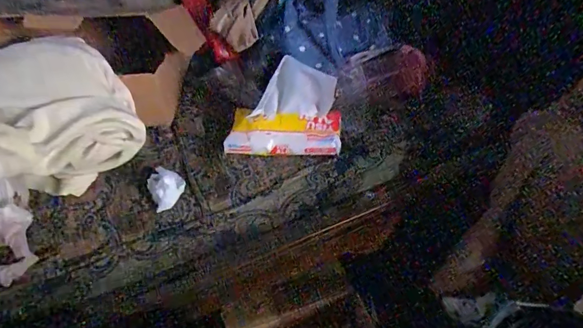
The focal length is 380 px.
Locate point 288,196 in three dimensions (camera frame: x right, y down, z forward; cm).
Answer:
(-0.4, 4.8, 55.7)

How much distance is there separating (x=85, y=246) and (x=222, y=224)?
17.4 cm

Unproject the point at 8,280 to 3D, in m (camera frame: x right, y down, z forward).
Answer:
(-0.330, 0.135, 0.438)

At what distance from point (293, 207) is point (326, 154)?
9.4 cm

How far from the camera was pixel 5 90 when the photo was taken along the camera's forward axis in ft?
1.75

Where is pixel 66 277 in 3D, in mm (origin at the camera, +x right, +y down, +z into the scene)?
(-277, 139, 463)

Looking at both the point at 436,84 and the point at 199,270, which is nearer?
the point at 199,270

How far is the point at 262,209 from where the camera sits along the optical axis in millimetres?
545

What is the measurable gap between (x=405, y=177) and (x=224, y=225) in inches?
11.11

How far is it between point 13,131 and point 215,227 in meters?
0.27

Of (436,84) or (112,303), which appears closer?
(112,303)

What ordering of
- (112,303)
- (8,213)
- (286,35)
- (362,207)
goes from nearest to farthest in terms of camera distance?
1. (8,213)
2. (112,303)
3. (362,207)
4. (286,35)

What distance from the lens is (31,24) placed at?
0.50 m

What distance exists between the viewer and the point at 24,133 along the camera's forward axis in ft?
1.51

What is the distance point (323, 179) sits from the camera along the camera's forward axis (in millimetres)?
571

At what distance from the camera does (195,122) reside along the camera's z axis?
0.64 meters

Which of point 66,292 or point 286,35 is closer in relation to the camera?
point 66,292

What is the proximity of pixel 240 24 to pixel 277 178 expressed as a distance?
0.37 metres

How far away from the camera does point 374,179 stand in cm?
58.4

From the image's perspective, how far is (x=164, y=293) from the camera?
1.680 feet

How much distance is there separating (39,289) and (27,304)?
2.2 cm

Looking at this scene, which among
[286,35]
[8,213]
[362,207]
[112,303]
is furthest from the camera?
[286,35]

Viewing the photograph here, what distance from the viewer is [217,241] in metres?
0.53
